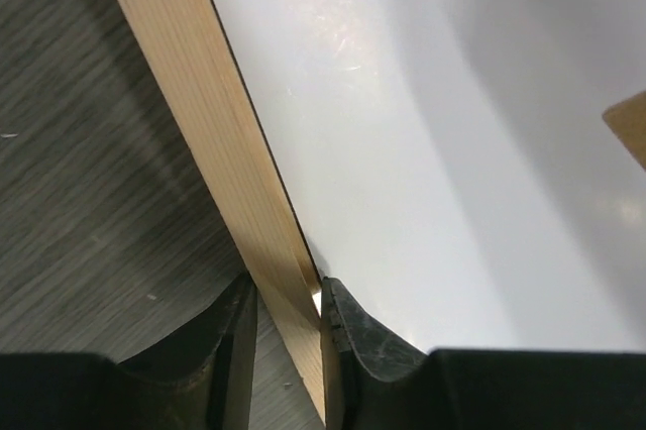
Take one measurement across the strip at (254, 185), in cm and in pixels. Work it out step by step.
Real span ≈ 2.0 cm
Opposite edges: (216, 204), (278, 174)
Apparent span = sqrt((278 - 216)^2 + (204 - 174)^2) = 69 px
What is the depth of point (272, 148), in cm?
13.4
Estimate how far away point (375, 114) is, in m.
0.138
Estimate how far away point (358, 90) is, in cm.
13.3
